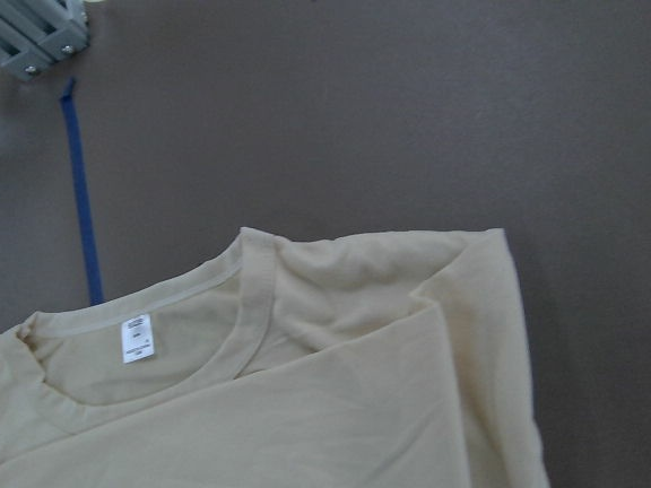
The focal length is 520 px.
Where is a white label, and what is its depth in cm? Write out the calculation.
Location: (133, 338)
Opposite edges: (134, 318), (139, 359)
Size in the image = sqrt((139 - 134)^2 + (359 - 318)^2) = 41 px
True size ≈ 2.5 cm
Depth = focal length * true size / size in the image = 520 * 2.5 / 41 = 31.7 cm
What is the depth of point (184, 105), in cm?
34.3
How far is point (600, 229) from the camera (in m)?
0.24
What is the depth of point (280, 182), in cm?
30.6
